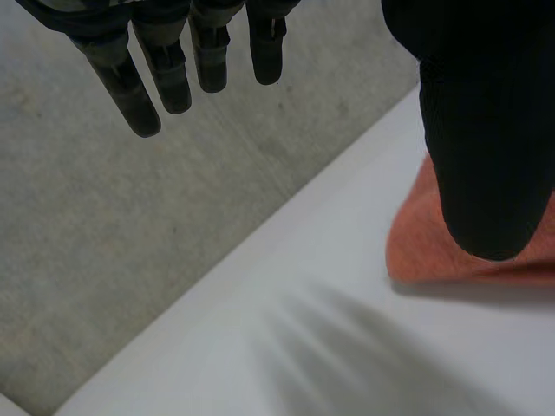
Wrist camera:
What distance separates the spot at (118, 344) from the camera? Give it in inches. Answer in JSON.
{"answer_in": 23.1}
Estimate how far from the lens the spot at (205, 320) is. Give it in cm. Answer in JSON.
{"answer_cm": 45.7}
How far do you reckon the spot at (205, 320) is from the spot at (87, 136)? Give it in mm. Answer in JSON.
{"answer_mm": 360}
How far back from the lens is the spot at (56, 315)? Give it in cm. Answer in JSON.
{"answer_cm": 55.4}
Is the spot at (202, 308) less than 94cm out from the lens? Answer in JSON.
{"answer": true}
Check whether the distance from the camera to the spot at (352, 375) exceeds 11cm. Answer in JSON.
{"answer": true}
